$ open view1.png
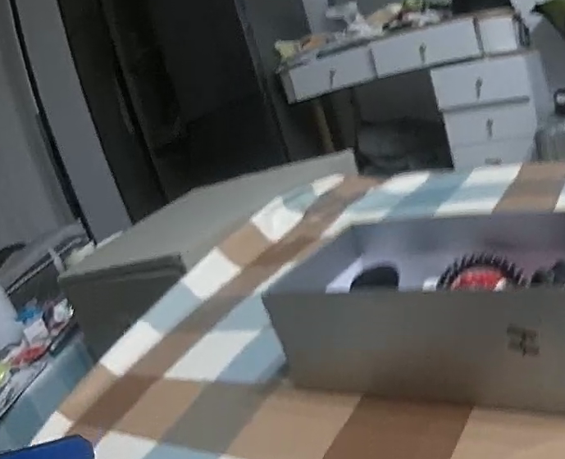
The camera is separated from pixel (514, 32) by 5.1 ft.
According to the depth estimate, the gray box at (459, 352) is 0.7 ft from the camera.
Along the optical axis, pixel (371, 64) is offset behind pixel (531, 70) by 0.8 ft.
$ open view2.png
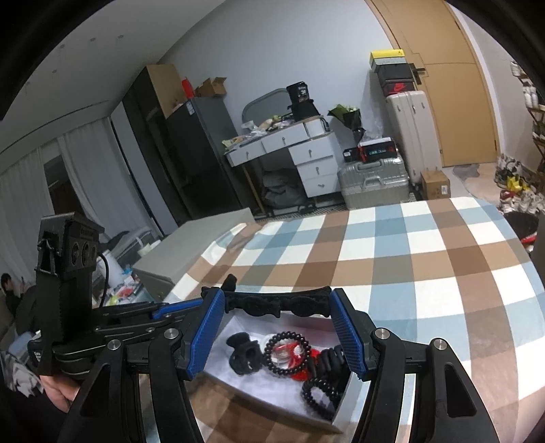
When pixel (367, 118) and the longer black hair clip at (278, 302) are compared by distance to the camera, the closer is the longer black hair clip at (278, 302).
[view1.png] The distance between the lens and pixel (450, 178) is 2.1 ft.
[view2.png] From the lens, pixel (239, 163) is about 6.1 ft away.
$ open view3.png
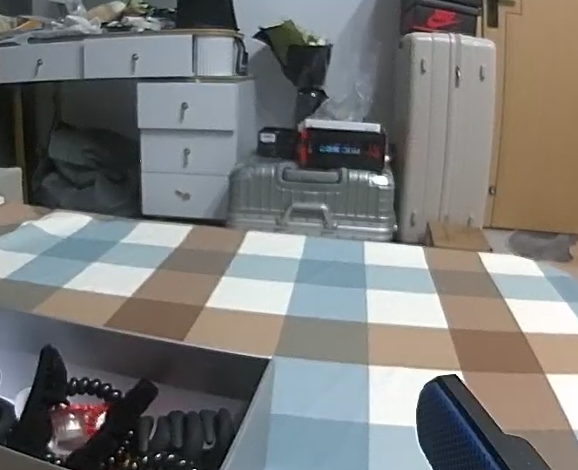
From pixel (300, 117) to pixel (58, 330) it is 6.0 ft.
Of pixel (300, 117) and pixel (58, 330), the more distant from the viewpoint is pixel (300, 117).
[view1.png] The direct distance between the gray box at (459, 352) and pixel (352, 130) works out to 7.2 ft.
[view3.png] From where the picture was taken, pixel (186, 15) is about 5.5 ft away.
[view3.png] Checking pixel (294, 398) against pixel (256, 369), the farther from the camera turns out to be pixel (294, 398).
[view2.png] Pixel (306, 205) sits 6.2 ft from the camera.
